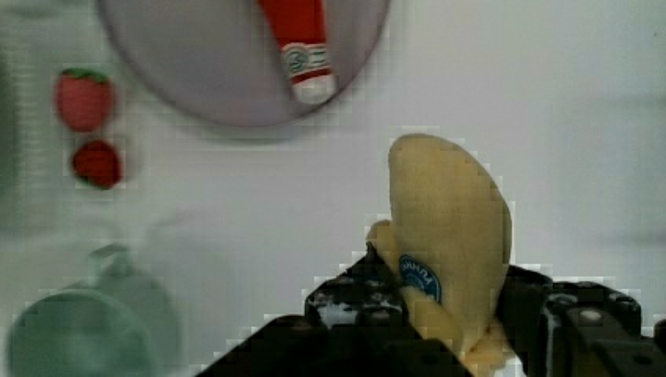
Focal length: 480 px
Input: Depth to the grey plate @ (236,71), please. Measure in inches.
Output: Around 16.6 inches
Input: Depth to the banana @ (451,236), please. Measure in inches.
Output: Around 5.7 inches
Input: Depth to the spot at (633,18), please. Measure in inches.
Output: Around 16.7 inches
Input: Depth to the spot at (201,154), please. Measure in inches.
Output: Around 17.2 inches
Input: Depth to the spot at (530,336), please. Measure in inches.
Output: Around 5.3 inches
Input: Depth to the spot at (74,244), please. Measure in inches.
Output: Around 17.2 inches
